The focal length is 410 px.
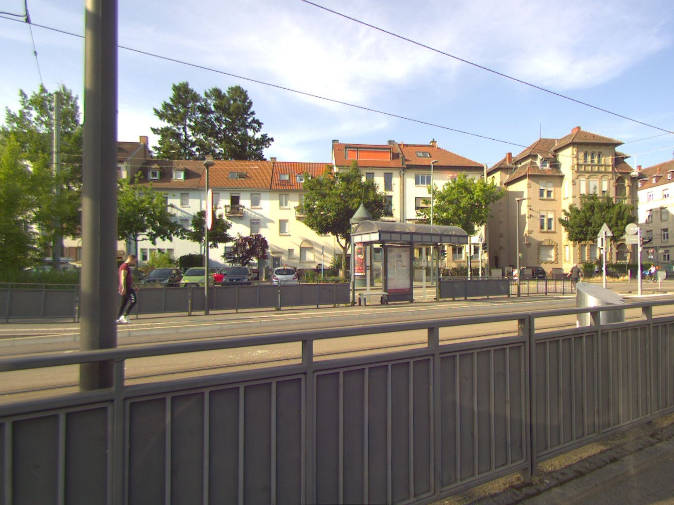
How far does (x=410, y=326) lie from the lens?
33.4 feet

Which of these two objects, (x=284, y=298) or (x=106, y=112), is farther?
(x=284, y=298)

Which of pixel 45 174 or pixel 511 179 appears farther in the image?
pixel 511 179

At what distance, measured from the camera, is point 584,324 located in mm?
3551

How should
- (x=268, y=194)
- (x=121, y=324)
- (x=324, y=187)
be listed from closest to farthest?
(x=121, y=324) < (x=324, y=187) < (x=268, y=194)

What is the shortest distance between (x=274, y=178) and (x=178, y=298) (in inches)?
1497

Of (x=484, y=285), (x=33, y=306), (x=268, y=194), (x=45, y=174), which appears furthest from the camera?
(x=268, y=194)

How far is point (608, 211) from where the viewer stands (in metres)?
40.1

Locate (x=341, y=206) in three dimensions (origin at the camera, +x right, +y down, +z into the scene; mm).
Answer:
(450, -3862, 36325)

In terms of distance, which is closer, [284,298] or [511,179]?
[284,298]

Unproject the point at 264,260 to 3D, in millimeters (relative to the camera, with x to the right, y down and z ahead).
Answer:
(-8397, 858, 48399)

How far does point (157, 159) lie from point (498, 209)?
145 ft

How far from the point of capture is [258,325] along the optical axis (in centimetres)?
1048

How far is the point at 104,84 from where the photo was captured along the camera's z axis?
1.49 m

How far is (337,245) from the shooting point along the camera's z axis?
4869 centimetres

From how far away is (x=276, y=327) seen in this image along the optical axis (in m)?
10.6

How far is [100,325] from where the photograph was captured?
31.1 ft

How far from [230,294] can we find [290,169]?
39421mm

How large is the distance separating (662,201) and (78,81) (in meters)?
83.9

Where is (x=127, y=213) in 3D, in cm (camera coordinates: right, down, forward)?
(-1141, -205, 2307)

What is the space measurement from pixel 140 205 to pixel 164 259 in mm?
22072

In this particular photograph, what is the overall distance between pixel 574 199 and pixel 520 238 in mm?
7514

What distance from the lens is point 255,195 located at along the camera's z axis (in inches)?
2106
